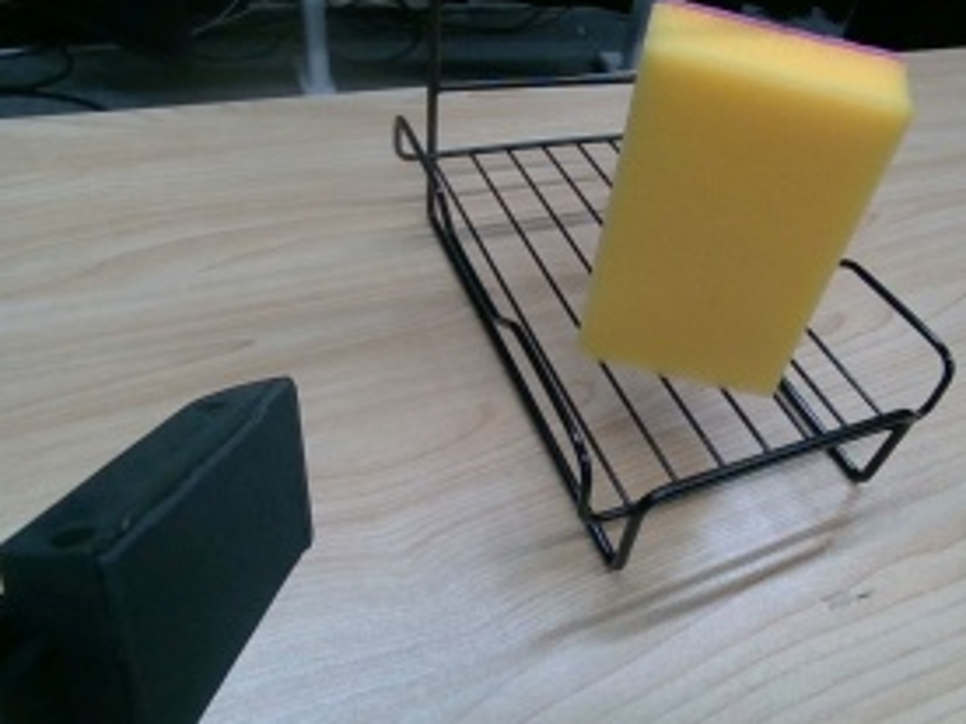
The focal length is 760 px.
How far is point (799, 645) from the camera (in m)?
0.24
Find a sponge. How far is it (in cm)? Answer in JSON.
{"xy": [768, 117], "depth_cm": 19.0}
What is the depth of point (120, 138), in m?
0.36
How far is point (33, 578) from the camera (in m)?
0.06
